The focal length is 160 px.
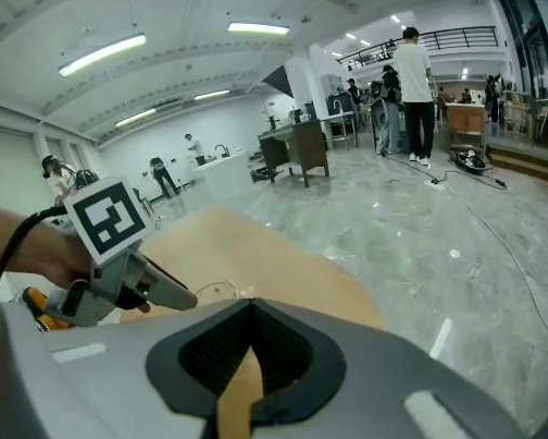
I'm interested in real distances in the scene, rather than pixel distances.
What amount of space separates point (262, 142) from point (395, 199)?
1739 millimetres

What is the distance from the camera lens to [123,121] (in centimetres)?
277.7

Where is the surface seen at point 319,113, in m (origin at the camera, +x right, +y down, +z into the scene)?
(1.073, -2.376, 3.348)

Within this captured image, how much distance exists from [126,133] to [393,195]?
5.85m

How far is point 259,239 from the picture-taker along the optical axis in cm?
45.5

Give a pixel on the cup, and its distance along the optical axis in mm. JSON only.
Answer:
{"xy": [215, 291], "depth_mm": 322}

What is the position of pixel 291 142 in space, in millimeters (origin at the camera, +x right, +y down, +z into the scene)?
(223, -900, 1827)

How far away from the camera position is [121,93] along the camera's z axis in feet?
6.59

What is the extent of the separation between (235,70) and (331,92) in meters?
2.60

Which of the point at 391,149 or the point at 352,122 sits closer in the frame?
the point at 391,149

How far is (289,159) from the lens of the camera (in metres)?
2.38

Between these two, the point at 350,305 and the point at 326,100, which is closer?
the point at 350,305

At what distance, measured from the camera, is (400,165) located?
179.7cm

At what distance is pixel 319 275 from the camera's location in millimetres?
300

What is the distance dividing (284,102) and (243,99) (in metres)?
1.33

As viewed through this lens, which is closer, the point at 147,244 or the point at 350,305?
the point at 350,305

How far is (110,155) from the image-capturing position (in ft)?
10.21

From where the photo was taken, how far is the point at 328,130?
11.155ft
